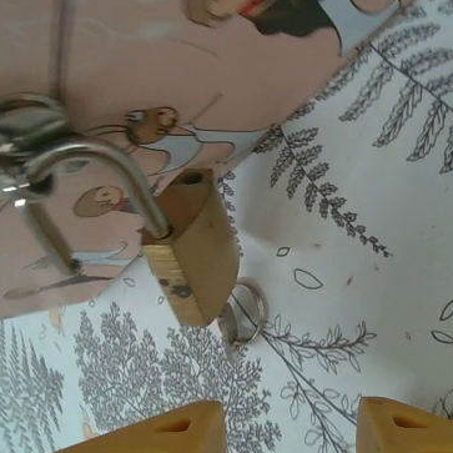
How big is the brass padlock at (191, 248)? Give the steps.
Physical size ≈ 3.0 cm
Endpoints: (168, 186), (217, 316)
Apparent size = √((217 − 168)² + (316 − 186)²) = 139 px
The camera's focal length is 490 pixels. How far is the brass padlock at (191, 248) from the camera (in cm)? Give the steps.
Depth = focal length × physical size / apparent size = 490 × 3.0 / 139 = 10.6 cm
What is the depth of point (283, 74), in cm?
9.2
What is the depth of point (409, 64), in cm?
8.9
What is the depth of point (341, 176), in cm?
10.3
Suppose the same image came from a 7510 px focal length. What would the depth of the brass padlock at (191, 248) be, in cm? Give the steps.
Depth = focal length × physical size / apparent size = 7510 × 3.0 / 139 = 162.1 cm
